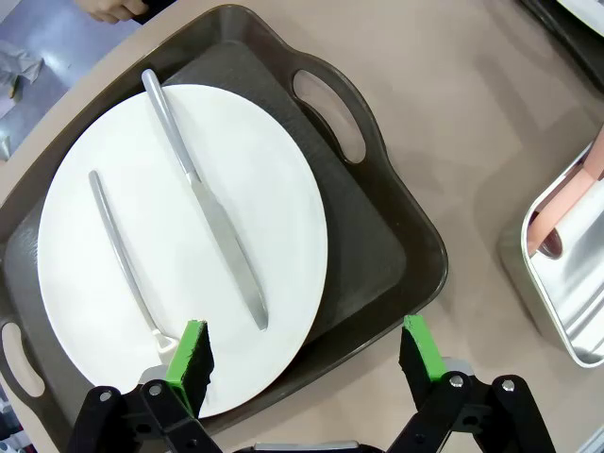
the white plate seen at column 274, row 188 depth (from camera): 228 millimetres
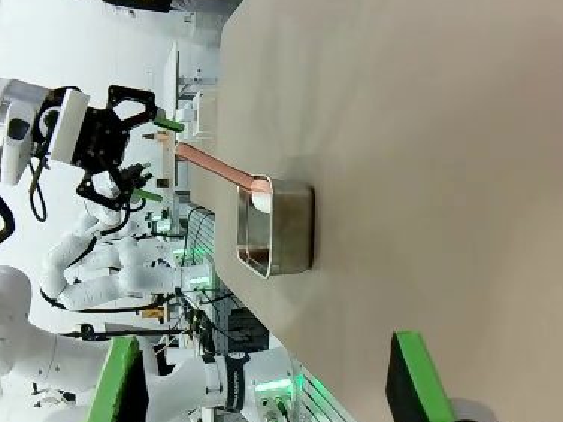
the point at column 493, row 331 depth (from camera): 335 millimetres
